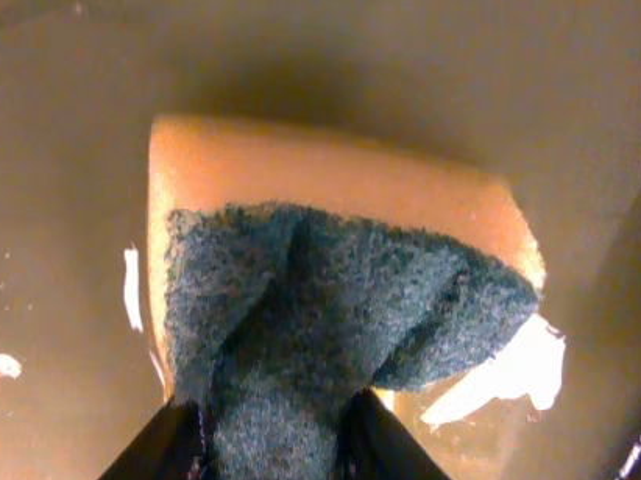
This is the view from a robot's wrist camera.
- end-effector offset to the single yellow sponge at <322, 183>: 1 centimeter right, 5 centimeters up and 1 centimeter back
